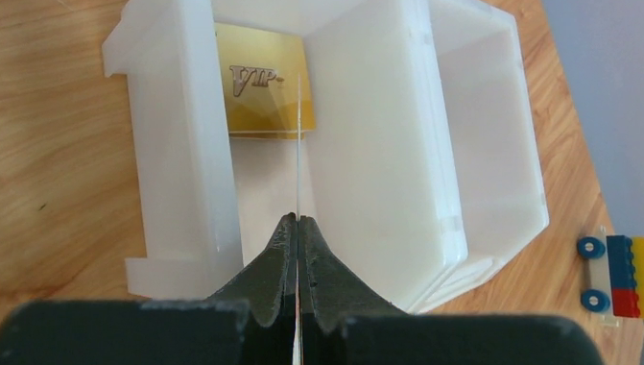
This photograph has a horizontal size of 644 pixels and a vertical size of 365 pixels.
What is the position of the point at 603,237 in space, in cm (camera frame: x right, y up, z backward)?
(34.9, -6.9, -52.9)

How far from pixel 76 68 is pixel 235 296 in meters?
0.138

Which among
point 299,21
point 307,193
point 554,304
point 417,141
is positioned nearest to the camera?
point 417,141

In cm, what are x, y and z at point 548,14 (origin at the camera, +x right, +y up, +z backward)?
(32.6, 24.1, -60.5)

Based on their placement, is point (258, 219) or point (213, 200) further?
point (258, 219)

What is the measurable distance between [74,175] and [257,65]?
3.90 inches

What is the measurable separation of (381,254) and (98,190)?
0.436 feet

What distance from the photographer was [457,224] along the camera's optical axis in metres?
0.193

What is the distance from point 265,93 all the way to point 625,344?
2.211ft

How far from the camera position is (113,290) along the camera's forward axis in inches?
6.48

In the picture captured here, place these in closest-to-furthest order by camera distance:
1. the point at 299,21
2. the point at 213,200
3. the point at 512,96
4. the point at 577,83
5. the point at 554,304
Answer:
the point at 213,200
the point at 299,21
the point at 512,96
the point at 554,304
the point at 577,83

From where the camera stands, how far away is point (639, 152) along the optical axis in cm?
62.2

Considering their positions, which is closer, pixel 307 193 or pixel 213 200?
pixel 213 200

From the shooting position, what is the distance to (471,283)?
28.4 cm

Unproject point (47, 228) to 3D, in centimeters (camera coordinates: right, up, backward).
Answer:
(-10.4, -1.7, -15.1)

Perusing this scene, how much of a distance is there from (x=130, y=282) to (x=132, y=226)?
2.3 centimetres

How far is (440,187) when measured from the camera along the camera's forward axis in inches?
7.43

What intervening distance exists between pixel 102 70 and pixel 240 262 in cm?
11.1

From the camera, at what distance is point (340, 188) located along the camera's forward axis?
0.735 feet

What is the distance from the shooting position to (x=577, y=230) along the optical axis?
1.781 feet

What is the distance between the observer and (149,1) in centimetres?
13.7

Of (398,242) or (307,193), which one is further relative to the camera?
(307,193)

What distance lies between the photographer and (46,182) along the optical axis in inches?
6.01
